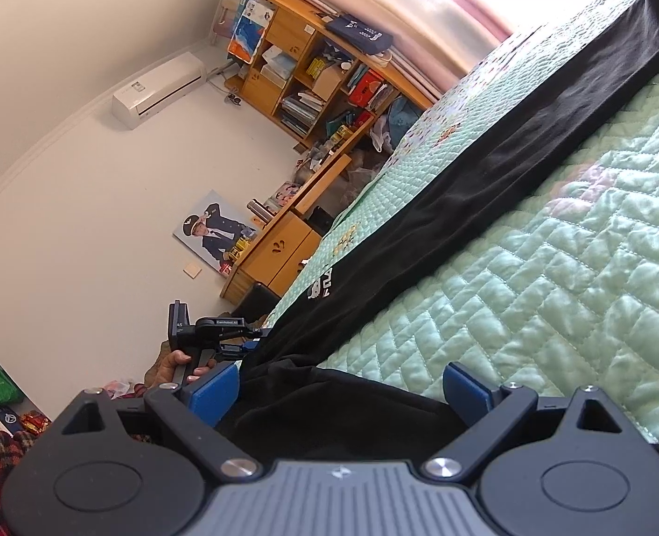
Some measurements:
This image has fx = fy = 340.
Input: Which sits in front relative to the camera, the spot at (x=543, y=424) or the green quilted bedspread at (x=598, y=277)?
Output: spot at (x=543, y=424)
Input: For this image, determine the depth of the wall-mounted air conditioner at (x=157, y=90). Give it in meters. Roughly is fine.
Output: 2.1
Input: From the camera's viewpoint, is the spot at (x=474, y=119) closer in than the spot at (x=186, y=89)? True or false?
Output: true
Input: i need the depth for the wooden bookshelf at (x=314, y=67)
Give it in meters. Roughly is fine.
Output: 2.2
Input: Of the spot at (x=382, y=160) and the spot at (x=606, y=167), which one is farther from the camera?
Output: spot at (x=382, y=160)
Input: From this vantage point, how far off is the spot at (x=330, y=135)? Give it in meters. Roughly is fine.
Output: 2.5
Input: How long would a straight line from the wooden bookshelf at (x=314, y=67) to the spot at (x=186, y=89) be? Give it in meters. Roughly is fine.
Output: 1.1
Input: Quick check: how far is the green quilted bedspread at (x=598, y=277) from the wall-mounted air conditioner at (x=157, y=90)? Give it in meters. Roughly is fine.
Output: 2.8
